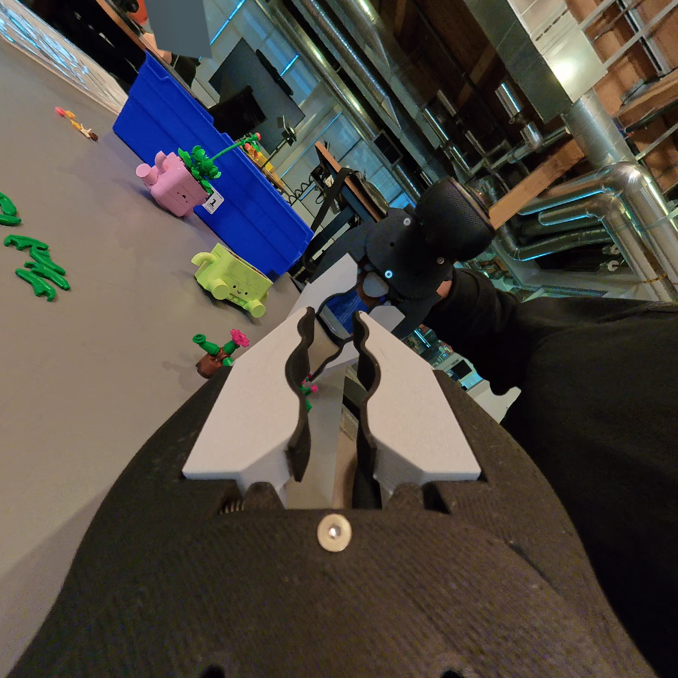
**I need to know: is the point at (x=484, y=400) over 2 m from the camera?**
yes

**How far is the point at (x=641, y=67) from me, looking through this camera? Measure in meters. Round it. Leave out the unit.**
2.25

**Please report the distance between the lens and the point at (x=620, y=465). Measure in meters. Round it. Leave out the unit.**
0.21

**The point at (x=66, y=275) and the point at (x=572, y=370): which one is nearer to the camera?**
point at (x=66, y=275)

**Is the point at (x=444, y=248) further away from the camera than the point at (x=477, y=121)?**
no

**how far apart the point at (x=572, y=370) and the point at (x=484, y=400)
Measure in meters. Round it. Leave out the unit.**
2.86

